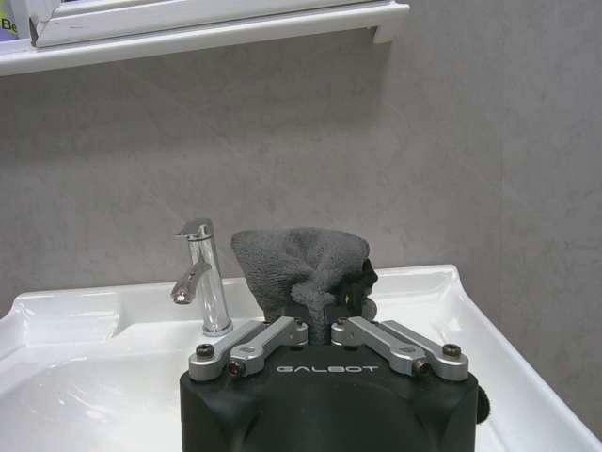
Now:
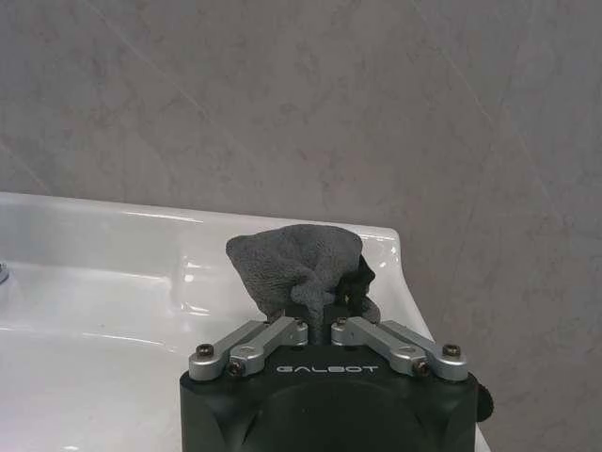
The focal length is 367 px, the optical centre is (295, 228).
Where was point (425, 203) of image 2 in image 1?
[469, 245]
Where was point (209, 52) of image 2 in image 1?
[330, 185]
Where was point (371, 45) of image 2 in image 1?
[418, 165]
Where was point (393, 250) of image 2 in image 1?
[455, 276]
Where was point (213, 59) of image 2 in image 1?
[333, 188]
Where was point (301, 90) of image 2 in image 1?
[383, 195]
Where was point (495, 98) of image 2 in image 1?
[496, 178]
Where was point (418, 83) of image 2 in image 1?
[448, 179]
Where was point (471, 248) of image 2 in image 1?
[507, 268]
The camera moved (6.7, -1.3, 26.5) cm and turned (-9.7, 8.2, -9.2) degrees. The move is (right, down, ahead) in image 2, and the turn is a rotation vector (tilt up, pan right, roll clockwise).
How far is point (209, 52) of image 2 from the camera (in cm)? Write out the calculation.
Match in image 1: (330, 185)
Lens distortion: small
With the camera's turn undone = (330, 185) rotated by (9.7, -8.2, 9.2) degrees = (289, 123)
Shift in x = 289 - 209 = 80 px
Pixels from centre = 289 - 295 = -6 px
Depth = (focal length * move right - pixels from centre * move ahead) / shift = (367 * 6.7 - (-6) * 26.5) / 80 = (2458.9 - (-159)) / 80 = 2617.9 / 80 = 32.7 cm
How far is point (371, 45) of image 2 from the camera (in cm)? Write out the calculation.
Match in image 1: (418, 165)
Lens distortion: small
With the camera's turn undone = (418, 165) rotated by (9.7, -8.2, 9.2) degrees = (379, 119)
Shift in y = 119 - 45 = 74 px
Pixels from centre = 119 - 228 = -109 px
Depth = (focal length * move down - pixels from centre * move ahead) / shift = (367 * (-1.3) - (-109) * 26.5) / 74 = (-477.1 - (-2888.5)) / 74 = 2411.4 / 74 = 32.6 cm
